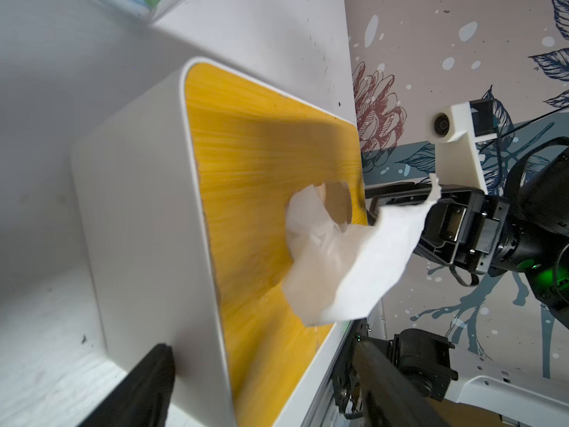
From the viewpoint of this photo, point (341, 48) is 55.9 centimeters away.
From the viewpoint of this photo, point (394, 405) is 7.0 centimeters away.
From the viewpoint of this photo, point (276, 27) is 31.5 centimeters away.
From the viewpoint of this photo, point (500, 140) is 58.3 centimeters away.
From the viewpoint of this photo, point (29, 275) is 10.5 centimeters away.
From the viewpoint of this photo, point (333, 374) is 40.2 centimeters away.
